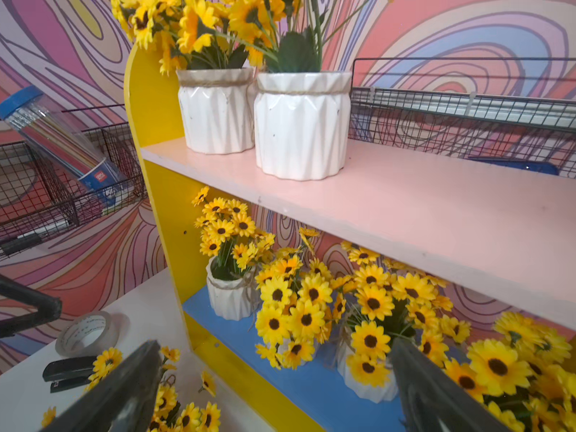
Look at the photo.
Input: Which one is closer up, point (220, 204) or point (182, 42)?
Output: Point (182, 42).
Input: Which one is closer up, point (18, 24) or point (303, 106)?
Output: Point (303, 106).
Input: Which one is closer up, point (363, 202) or point (169, 166)?
Output: Point (363, 202).
